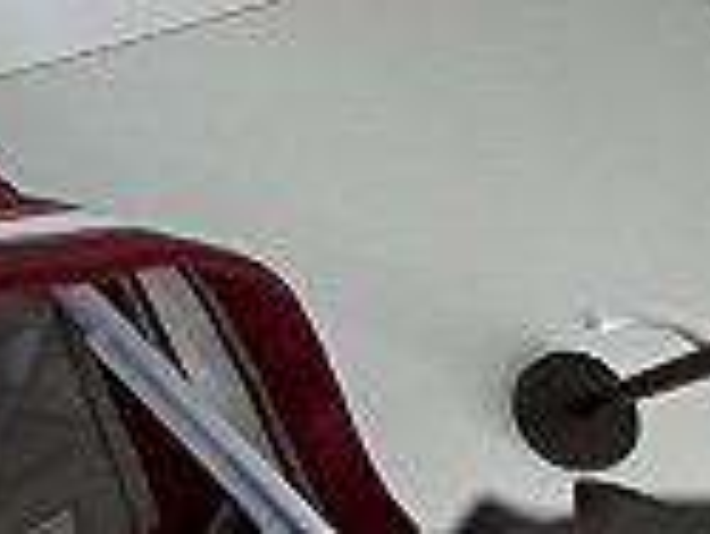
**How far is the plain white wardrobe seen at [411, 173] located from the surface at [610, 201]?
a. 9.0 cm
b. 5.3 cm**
a

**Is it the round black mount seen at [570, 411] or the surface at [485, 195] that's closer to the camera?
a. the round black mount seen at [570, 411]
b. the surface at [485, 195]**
a

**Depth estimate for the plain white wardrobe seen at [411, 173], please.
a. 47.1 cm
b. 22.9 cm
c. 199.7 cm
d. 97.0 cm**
b

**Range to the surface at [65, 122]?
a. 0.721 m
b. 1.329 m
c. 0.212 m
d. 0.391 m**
c

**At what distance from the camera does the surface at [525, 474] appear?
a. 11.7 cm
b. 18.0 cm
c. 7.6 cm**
b

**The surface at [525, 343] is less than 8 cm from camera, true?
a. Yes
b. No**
b

